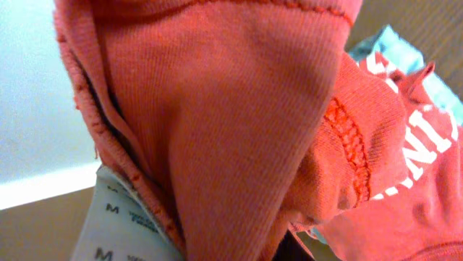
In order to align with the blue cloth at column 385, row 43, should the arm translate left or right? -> right
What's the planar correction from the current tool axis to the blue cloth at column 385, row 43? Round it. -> right by 0.16 m / up by 0.05 m
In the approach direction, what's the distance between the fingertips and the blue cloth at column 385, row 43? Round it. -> 0.20 m
